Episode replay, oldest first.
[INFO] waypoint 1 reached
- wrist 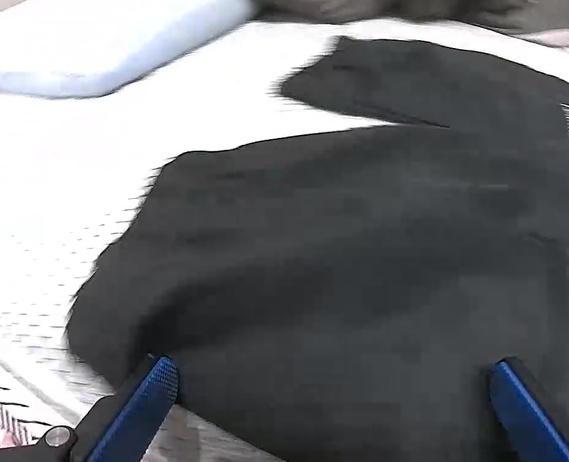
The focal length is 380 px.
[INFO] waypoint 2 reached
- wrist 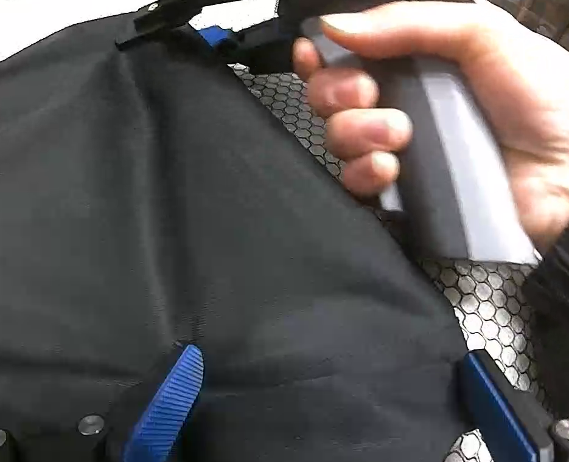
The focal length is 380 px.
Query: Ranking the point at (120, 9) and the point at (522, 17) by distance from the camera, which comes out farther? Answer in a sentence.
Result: Comparing the point at (522, 17) and the point at (120, 9), the more distant object is the point at (522, 17).
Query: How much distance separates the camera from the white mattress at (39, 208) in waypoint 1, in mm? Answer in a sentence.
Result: The white mattress at (39, 208) in waypoint 1 lies at roughly 242 millimeters from the camera.
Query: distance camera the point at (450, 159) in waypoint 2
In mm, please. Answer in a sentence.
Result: The point at (450, 159) in waypoint 2 lies at roughly 113 millimeters from the camera.
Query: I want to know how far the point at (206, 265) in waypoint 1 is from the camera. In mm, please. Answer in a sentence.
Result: The camera is separated from the point at (206, 265) in waypoint 1 by 150 millimeters.
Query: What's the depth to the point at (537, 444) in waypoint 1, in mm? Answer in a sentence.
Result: Relative to the camera, the point at (537, 444) in waypoint 1 sits at a depth of 66 millimeters.
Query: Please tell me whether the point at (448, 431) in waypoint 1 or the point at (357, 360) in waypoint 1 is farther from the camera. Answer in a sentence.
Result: Given the point at (448, 431) in waypoint 1 and the point at (357, 360) in waypoint 1, the farther one from the lens is the point at (357, 360) in waypoint 1.
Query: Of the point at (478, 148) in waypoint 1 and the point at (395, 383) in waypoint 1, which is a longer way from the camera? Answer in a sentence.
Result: Comparing the point at (395, 383) in waypoint 1 and the point at (478, 148) in waypoint 1, the more distant object is the point at (478, 148) in waypoint 1.
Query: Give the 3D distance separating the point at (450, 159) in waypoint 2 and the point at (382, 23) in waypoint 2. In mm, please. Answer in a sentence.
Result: The vector from the point at (450, 159) in waypoint 2 to the point at (382, 23) in waypoint 2 has a length of 52 millimeters.
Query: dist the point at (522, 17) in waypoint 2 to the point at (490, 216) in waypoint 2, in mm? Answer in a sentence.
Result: Measured point to point, the point at (522, 17) in waypoint 2 and the point at (490, 216) in waypoint 2 are 2385 millimeters apart.
